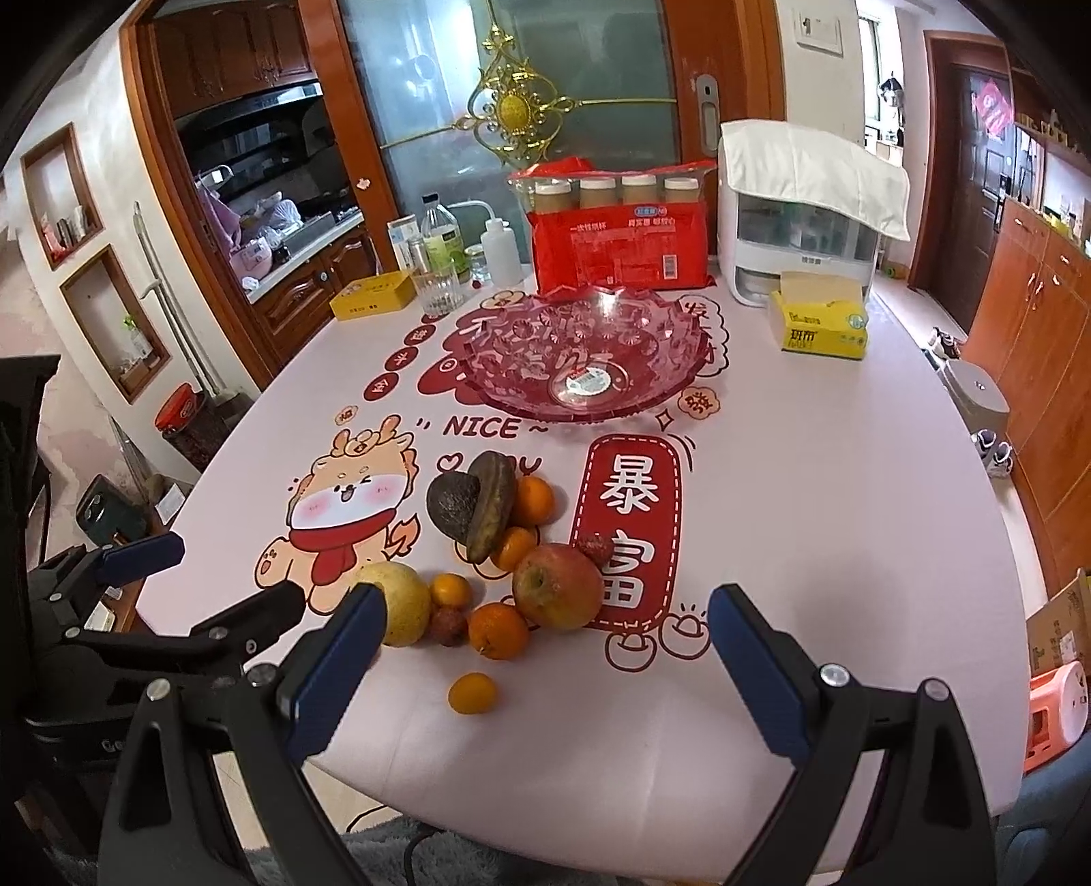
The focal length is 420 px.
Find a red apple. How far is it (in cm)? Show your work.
Pixel: (558, 589)
Edges: (512, 586), (603, 586)
Size in the image = 603 - 512 = 91 px
Real size ≈ 6.7 cm
Depth = focal length × real size / size in the image = 420 × 6.7 / 91 = 30.9 cm
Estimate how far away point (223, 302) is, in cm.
101.6
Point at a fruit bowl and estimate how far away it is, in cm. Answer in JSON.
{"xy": [570, 355], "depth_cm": 54.0}
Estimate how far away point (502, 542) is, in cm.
33.0
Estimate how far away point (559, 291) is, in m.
0.532
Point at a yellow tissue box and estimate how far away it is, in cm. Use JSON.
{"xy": [816, 312], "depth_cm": 45.0}
